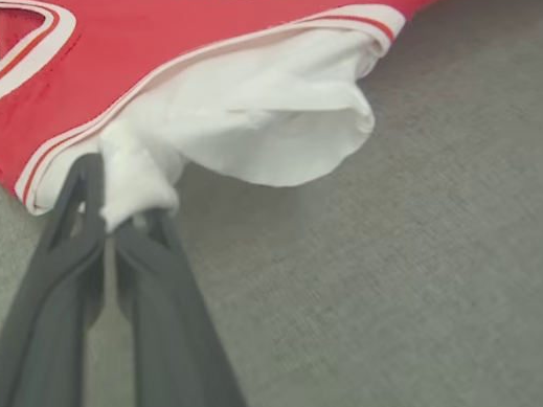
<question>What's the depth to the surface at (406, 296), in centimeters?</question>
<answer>20.9 centimeters.</answer>
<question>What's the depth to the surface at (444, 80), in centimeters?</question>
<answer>28.6 centimeters.</answer>
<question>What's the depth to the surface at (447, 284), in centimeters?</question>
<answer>21.5 centimeters.</answer>
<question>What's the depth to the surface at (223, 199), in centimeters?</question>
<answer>22.1 centimeters.</answer>
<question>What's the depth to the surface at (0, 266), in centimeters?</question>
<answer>18.7 centimeters.</answer>
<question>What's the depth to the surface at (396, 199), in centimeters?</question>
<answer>23.5 centimeters.</answer>
